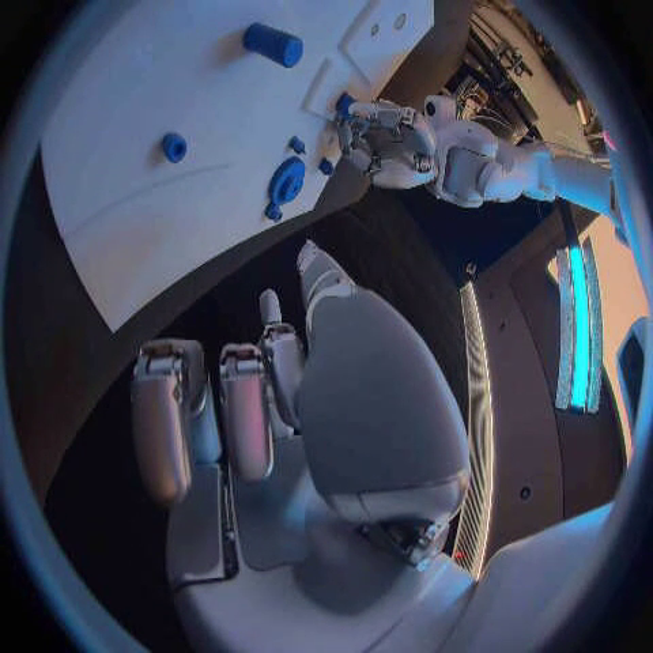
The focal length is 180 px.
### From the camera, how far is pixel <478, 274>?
1920mm

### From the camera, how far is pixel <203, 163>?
103mm

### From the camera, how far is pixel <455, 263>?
2012mm

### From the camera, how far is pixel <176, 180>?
91mm

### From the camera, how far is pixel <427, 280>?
1587mm

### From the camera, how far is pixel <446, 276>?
1943mm

